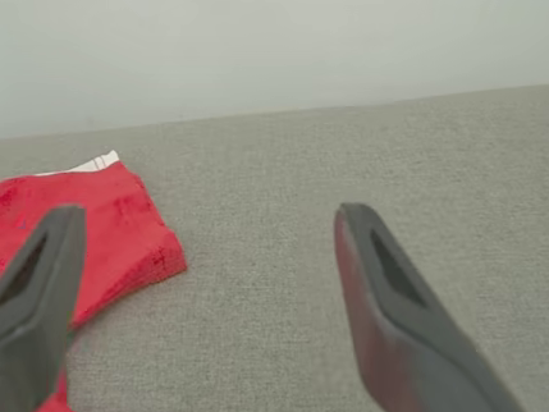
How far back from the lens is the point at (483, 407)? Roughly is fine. 0.07m
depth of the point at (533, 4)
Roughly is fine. 0.60m
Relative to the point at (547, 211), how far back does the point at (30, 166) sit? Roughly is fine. 0.09m
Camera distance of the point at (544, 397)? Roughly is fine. 0.28m
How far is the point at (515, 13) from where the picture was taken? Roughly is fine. 0.61m
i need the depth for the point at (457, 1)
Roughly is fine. 0.60m
